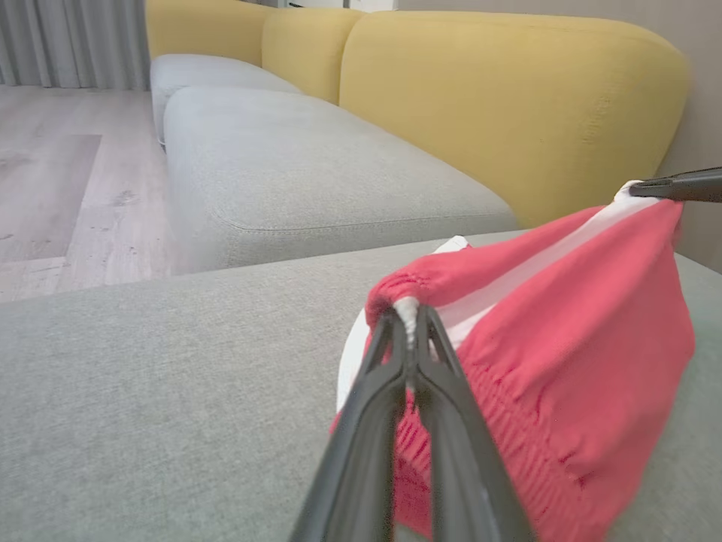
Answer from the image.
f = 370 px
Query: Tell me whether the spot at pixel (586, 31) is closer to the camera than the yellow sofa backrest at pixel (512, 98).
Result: yes
